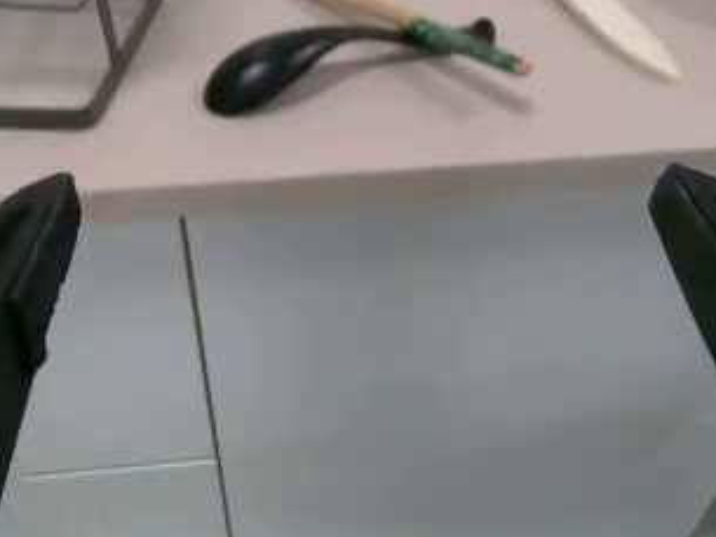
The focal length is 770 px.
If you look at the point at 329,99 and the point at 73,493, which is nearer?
the point at 329,99

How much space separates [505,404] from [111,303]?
0.254 meters

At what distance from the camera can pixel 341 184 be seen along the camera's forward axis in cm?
33.1

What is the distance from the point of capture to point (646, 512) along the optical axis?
633 mm

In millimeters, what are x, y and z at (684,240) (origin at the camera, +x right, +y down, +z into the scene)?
(51, -5, 122)

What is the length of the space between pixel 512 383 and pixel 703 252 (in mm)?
372

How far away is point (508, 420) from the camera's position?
507 mm

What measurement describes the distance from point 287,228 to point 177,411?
0.157 m

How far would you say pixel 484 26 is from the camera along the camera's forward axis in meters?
0.417

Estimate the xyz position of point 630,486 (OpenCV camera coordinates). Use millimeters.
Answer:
(205, 165, 597)

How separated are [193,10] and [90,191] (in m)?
0.173

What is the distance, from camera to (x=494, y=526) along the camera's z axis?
0.613 meters

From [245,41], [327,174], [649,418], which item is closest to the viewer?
[327,174]

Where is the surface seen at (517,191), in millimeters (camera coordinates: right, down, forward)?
(70, -35, 344)

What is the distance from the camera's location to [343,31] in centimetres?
37.1

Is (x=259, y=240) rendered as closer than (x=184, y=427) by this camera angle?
Yes

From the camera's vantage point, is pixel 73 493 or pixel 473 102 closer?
pixel 473 102

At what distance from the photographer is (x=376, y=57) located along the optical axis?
400 millimetres

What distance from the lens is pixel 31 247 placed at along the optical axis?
0.106 metres

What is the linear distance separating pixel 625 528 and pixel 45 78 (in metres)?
0.560

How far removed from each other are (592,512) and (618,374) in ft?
0.605

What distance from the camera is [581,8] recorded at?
44.0 centimetres

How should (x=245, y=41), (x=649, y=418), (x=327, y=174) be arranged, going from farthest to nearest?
(x=649, y=418)
(x=245, y=41)
(x=327, y=174)
